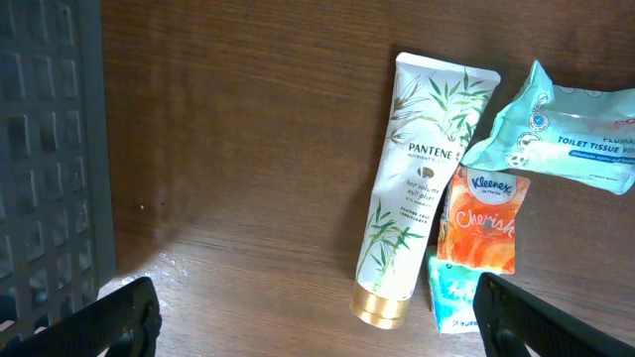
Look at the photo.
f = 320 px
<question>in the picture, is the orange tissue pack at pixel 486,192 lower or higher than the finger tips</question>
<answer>Higher.</answer>
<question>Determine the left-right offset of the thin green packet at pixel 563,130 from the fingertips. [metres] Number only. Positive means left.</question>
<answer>-0.162</answer>
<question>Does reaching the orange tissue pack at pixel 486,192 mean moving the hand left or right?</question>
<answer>right</answer>
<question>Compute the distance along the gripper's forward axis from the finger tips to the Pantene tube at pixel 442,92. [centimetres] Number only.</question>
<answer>16.8</answer>
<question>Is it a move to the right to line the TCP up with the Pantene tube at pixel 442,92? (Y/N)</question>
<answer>Y.</answer>
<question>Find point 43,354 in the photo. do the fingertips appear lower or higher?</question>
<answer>Higher.</answer>
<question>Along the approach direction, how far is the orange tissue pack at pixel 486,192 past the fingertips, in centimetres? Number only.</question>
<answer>14.0</answer>
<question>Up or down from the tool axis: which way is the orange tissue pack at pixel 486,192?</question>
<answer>down</answer>
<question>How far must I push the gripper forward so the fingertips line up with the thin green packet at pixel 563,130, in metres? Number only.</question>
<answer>0.133</answer>
